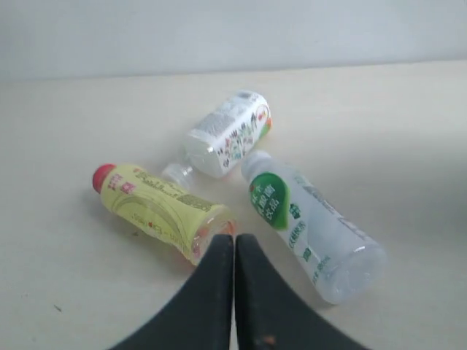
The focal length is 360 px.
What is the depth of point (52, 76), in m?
0.848
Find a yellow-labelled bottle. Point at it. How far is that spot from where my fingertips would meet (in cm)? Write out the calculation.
Where the fingertips would meet: pixel (236, 261), depth ≈ 12.0 cm
Yellow-labelled bottle: pixel (169, 214), depth ≈ 36.0 cm
Ahead = object depth - fingertip depth = 36.0 - 12.0 = 24.0 cm
Right of the fingertips ≈ -6.4 cm
Down from the fingertips ≈ 2.1 cm
Straight-line distance = sqrt(ahead^2 + right^2 + down^2) = sqrt(24.0^2 + (-6.4)^2 + 2.1^2) = 24.9 cm
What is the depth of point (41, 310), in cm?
37.6
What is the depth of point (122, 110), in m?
0.671
